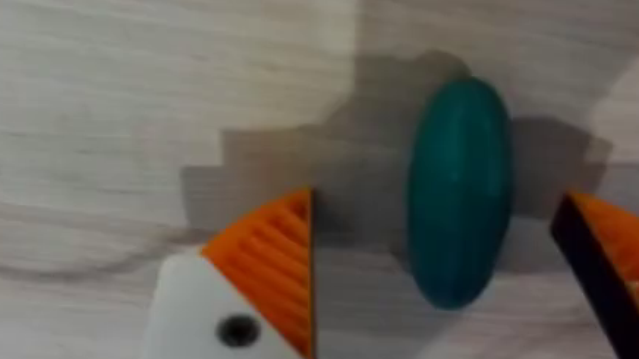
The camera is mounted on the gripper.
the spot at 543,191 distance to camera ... 0.198 m
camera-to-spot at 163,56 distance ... 0.167 m
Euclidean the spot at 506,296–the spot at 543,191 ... 0.048 m
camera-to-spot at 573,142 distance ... 0.190 m
